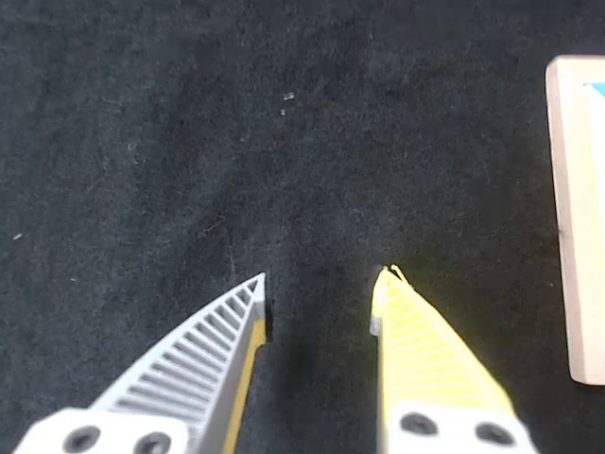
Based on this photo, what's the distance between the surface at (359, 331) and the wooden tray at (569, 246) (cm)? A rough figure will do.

~8 cm

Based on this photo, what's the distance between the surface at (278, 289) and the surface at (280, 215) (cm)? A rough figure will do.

~3 cm

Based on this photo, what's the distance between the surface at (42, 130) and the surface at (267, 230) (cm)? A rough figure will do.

~9 cm

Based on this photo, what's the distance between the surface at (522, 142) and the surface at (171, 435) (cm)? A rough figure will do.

~15 cm

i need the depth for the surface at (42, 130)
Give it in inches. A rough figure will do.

~6 in

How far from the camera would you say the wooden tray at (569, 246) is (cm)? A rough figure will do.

~16 cm

